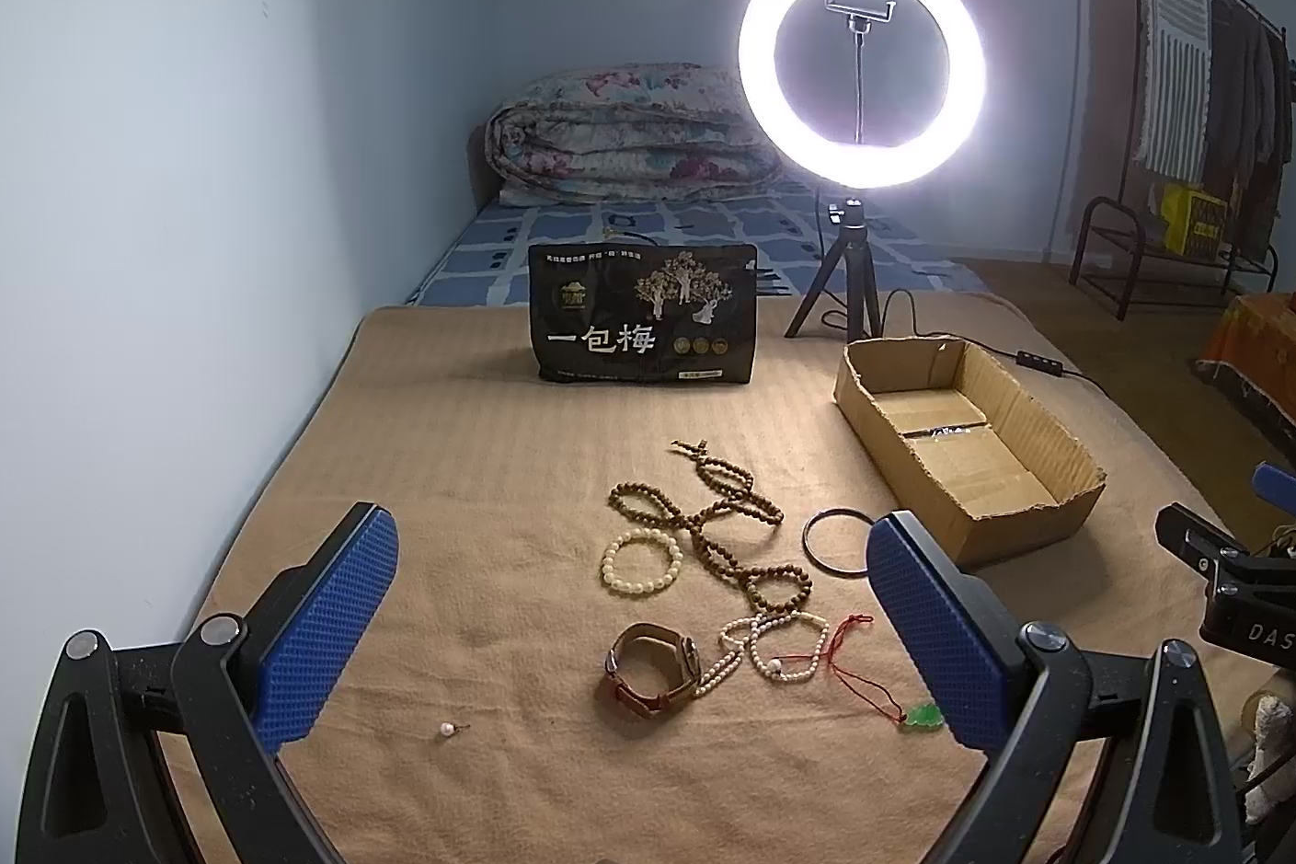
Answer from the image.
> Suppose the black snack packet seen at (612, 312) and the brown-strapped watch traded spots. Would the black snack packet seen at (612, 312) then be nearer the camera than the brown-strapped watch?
yes
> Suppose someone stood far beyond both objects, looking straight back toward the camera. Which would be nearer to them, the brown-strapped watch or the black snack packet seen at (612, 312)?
the black snack packet
